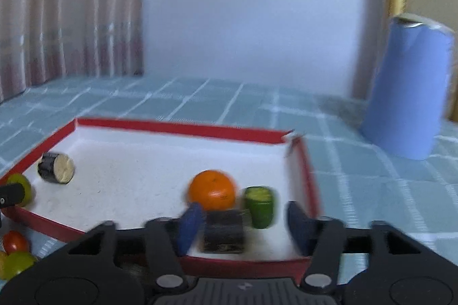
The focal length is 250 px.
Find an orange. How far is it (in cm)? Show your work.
Location: (211, 189)
Edges: (187, 190), (236, 190)
Apparent size = 236 − 187 = 49 px
Actual size ≈ 4.4 cm
Distance from the camera = focal length × actual size / apparent size = 250 × 4.4 / 49 = 22.4 cm
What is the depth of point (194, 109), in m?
0.469
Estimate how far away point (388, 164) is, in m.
0.335
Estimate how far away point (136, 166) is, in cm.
28.1
